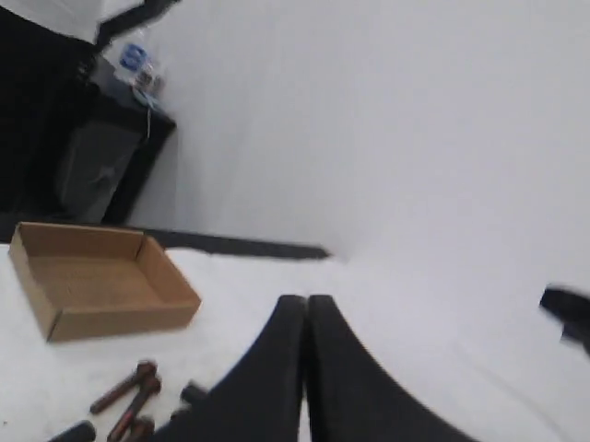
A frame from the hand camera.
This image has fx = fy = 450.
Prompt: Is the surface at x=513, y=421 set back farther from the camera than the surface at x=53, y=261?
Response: Yes

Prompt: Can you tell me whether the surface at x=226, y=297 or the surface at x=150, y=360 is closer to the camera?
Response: The surface at x=150, y=360

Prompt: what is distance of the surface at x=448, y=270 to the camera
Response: 80.7 centimetres

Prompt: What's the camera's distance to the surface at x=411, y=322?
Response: 83.0 centimetres

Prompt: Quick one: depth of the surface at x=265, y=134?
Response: 117.7 centimetres

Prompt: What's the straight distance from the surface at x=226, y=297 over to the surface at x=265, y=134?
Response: 63.2 centimetres

